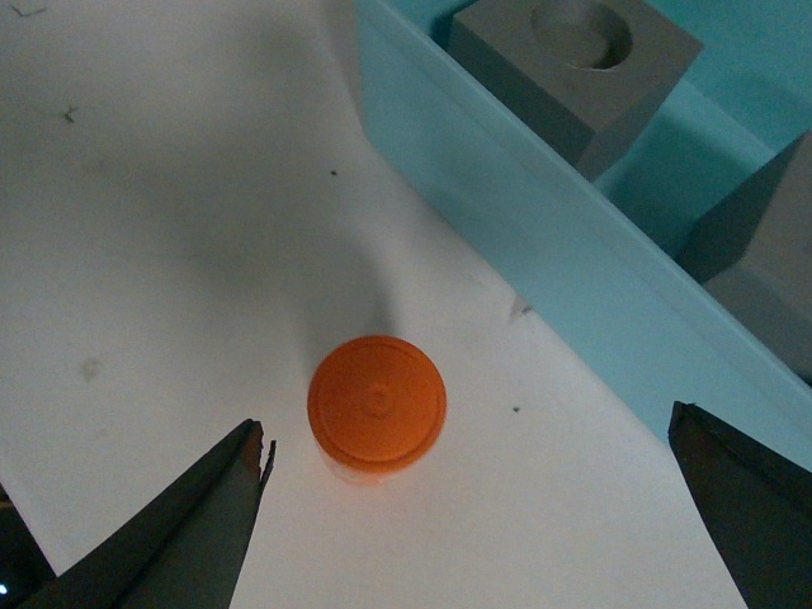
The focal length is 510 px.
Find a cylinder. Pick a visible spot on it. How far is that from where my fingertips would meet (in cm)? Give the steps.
Where the fingertips would meet: pixel (446, 424), depth ≈ 10.0 cm
Cylinder: pixel (377, 406), depth ≈ 16.3 cm
Forward = object depth - fingertip depth = 16.3 - 10.0 = 6.3 cm
Right of the fingertips ≈ -1.7 cm
Down from the fingertips ≈ 0.8 cm
Distance = √(forward² + right² + down²) = √(6.3² + (-1.7)² + 0.8²) = 6.6 cm
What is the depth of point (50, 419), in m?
0.224
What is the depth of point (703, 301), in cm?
16.6
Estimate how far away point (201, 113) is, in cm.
29.7
